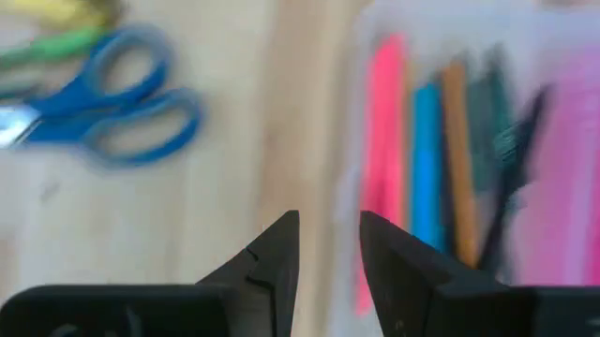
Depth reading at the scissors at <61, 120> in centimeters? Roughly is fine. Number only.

17

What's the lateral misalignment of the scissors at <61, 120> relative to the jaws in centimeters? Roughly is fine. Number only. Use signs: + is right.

-15

